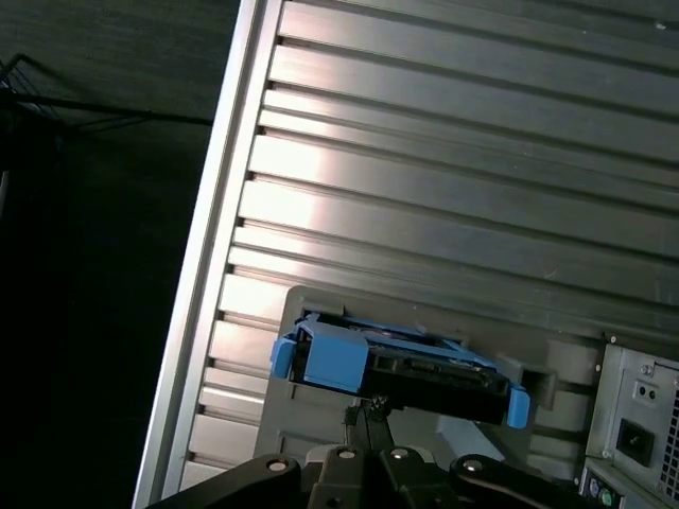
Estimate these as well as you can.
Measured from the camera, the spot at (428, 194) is 34.8 centimetres away.
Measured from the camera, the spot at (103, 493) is 112.4 centimetres away.
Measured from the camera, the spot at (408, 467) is 10.7 centimetres away.
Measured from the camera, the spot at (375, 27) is 35.2 centimetres away.
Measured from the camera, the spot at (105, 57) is 115.1 centimetres away.
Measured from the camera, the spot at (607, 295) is 34.5 centimetres away.
